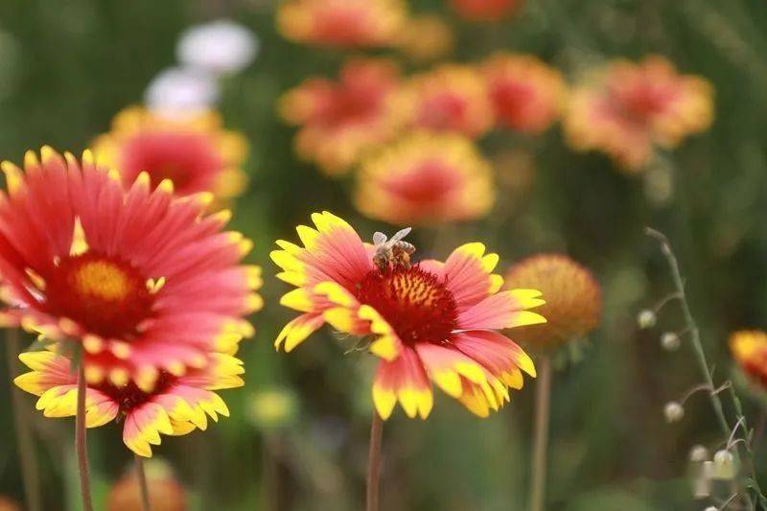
(1) Which sits in front relative to the camera, the flower center disc at column 100, row 294 or the round flower bud at column 559, row 298?
Solution: flower center disc
(2) How big is the white blurred flower at column 218, row 47 along its longest side? [mm] Just the number.
Solution: 41
(3) What width must the gripper clear to close on the round flower bud at column 559, row 298? [mm] Just the number.
Solution: 24
(4) Sanity check: how long is the blurred orange flower at column 175, row 150 really? [mm] Just the number.
Solution: 56
(5) Can u tell how long the flower center disc at column 100, row 294 is
[mm] Just the number.
Solution: 22
(6) Measure longest side of the flower in profile at column 409, row 315. [mm] Just the number.
Solution: 63
(7) Distance from camera: which is greater, the flower in profile at column 409, row 315 or the blurred orange flower at column 175, row 150?
Solution: blurred orange flower
